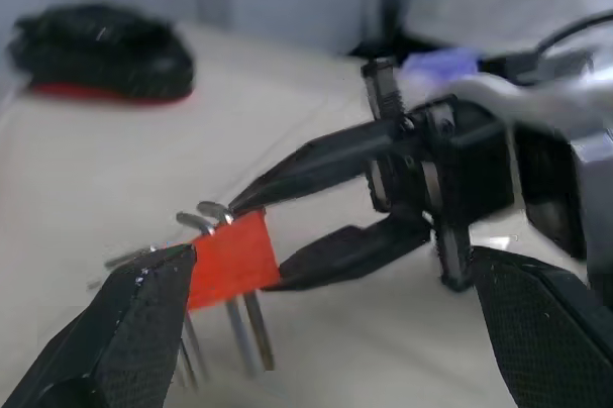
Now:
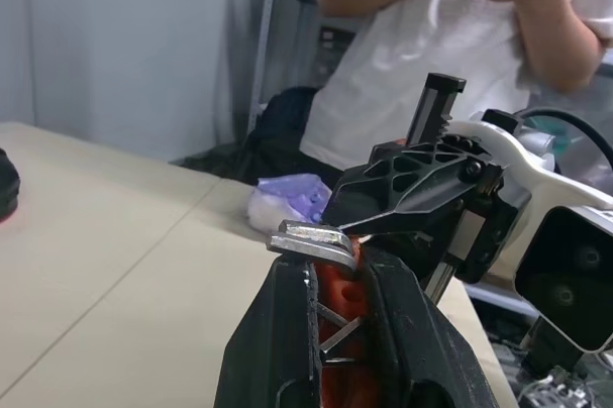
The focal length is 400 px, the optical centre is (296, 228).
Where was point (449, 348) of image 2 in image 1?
on the gripper
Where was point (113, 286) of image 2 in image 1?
[271, 148]
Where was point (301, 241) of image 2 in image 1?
moved
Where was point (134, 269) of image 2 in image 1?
[288, 136]
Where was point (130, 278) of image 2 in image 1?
[285, 143]
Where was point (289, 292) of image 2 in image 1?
on the gripper
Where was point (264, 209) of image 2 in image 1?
[411, 85]
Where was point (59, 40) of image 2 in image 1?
out of view
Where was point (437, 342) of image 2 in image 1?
on the gripper
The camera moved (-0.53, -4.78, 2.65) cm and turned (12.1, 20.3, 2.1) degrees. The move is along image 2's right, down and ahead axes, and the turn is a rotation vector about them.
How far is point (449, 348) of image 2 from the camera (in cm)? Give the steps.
Match in image 1: it moves with the camera, so can't triangulate
Estimated depth ≈ 6.5 cm
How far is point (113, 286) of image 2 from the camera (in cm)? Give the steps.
Match in image 1: (271, 148)
Lens distortion: small
With the camera's turn undone = (271, 148) rotated by (-12.1, -20.3, -2.1) degrees = (119, 235)
Disparity in y = 235 − 286 = -51 px
Pixels from centre = 235 − 228 = 7 px
Depth = (focal length × move down − pixels from centre × move ahead) / disparity = (400 × (-4.78) − 7 × 2.65) / (-51) = (-1912 − 18.55) / (-51) = -1930.55 / (-51) = 37.9 cm
